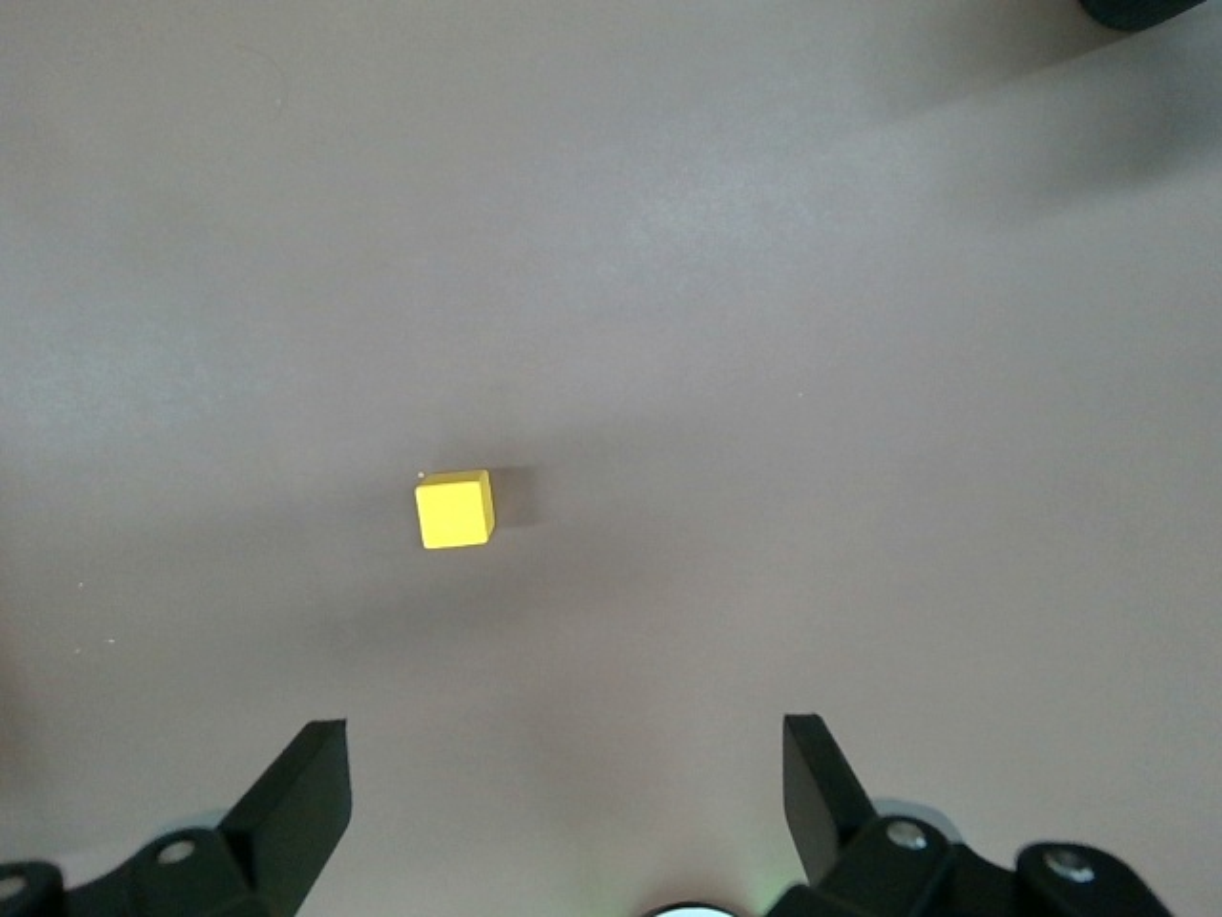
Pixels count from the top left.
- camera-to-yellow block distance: 55.1 centimeters
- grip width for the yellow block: 5.4 centimeters
